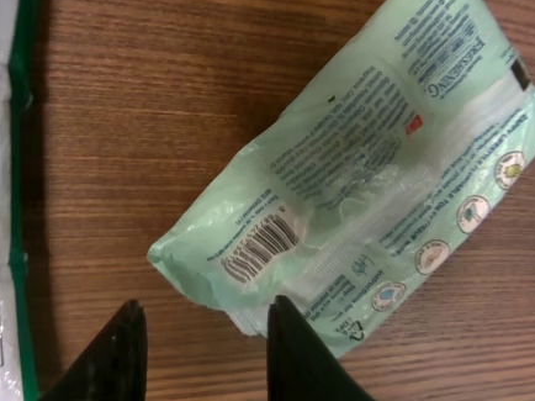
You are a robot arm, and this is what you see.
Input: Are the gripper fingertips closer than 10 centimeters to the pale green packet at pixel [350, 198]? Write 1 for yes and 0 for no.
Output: 1
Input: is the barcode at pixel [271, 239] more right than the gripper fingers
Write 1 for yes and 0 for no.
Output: 1
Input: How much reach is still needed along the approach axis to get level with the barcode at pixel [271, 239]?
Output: 3 centimeters
